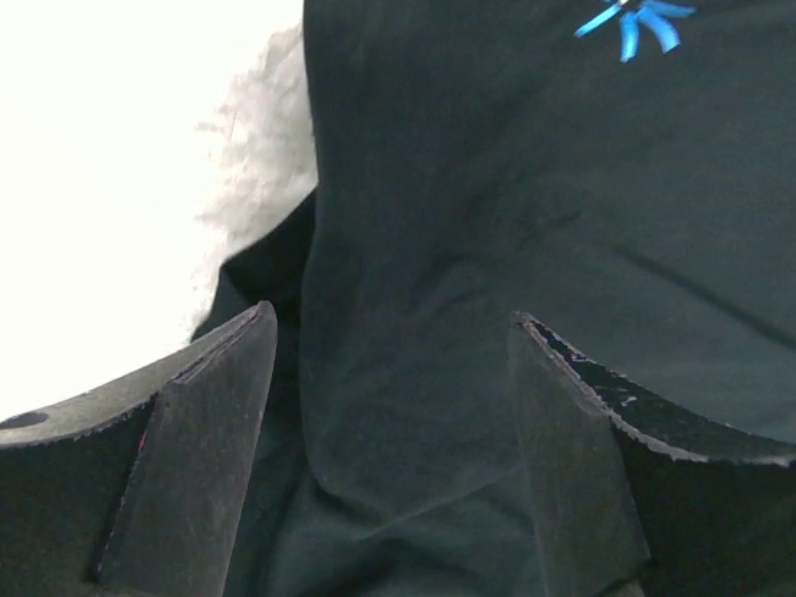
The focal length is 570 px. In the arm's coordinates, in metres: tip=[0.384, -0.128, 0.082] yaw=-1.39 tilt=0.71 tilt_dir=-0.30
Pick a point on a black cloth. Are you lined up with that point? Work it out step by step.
Black cloth: pixel (668, 204)
Where the gripper would land, going straight down: (335, 260)
Offset right in the image ≈ 0.153 m
Offset up in the image ≈ 0.012 m
Image right, in the arm's axes = (cos(yaw), sin(yaw)) = (cos(-1.39), sin(-1.39)) = (0.180, -0.984)
Image up, in the arm's axes = (-sin(yaw), cos(yaw)) = (0.984, 0.180)
Move = offset right × image right + offset up × image up = 0.153 × (0.180, -0.984) + 0.012 × (0.984, 0.180) = (0.039, -0.148) m
New position = tip + move = (0.384, -0.128) + (0.039, -0.148) = (0.423, -0.276) m
Distance to move = √(0.039² + (-0.148)²) = 0.153 m
Lined up (within 0.02 m)? 0.153 ≥ 0.02, so no
